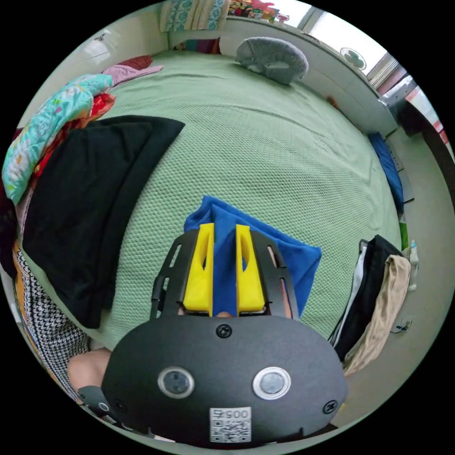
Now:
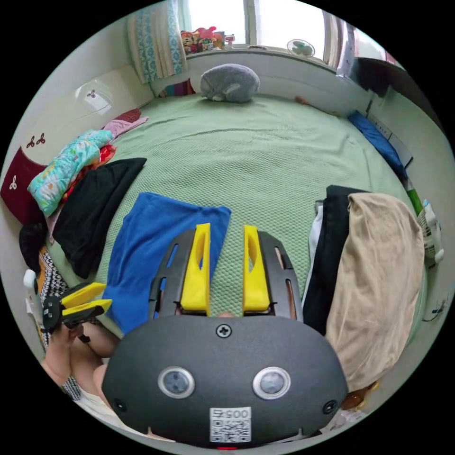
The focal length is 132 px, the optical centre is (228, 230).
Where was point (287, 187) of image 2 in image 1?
[346, 221]
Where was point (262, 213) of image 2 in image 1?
[332, 248]
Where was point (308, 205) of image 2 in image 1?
[356, 242]
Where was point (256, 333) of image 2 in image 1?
on the gripper
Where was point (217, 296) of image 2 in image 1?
hidden
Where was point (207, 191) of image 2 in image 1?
[287, 210]
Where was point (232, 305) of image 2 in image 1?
hidden
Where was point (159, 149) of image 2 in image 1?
[198, 112]
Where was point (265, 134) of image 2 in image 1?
[321, 142]
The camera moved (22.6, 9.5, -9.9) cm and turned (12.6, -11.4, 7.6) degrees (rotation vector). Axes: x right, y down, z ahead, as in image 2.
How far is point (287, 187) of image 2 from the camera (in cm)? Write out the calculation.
In image 1: (346, 221)
Lens distortion: too large to triangulate
Estimated depth ~ 31.9 cm
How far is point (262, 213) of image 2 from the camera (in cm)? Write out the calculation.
In image 1: (332, 248)
Lens distortion: too large to triangulate
Estimated depth ~ 29.2 cm
